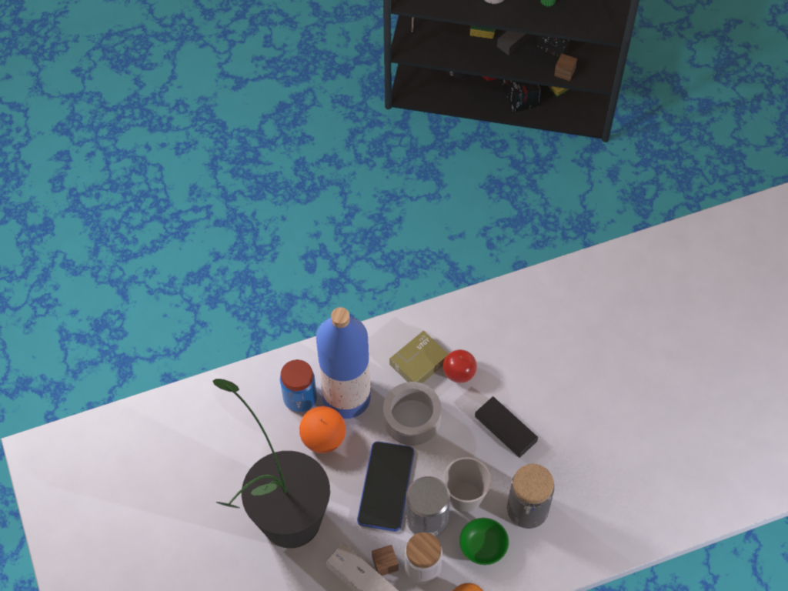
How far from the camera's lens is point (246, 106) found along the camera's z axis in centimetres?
376.9

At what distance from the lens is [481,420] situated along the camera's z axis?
2527mm

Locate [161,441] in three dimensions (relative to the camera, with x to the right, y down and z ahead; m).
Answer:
(-0.419, 0.263, 2.521)

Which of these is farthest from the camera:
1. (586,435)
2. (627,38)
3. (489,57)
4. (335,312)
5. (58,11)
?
(58,11)

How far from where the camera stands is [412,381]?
255.2 centimetres

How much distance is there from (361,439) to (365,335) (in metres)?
0.254

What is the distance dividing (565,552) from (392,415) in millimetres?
384

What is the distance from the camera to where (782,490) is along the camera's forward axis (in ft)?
8.101

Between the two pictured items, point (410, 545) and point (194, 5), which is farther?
point (194, 5)

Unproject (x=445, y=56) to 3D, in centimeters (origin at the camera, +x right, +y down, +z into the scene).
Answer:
(13.3, -61.4, 359.6)

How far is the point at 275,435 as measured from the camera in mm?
2526

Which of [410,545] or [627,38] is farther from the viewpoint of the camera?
[627,38]

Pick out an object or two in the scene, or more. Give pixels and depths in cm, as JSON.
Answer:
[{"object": "bottle", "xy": [344, 364], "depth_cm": 235.1}, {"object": "can", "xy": [428, 505], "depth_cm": 234.2}]

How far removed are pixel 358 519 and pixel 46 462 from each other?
569mm

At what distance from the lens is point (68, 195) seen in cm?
363.0

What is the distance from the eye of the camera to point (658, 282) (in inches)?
105.45

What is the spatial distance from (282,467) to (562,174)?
1.569 m

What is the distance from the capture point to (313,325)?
3438 millimetres
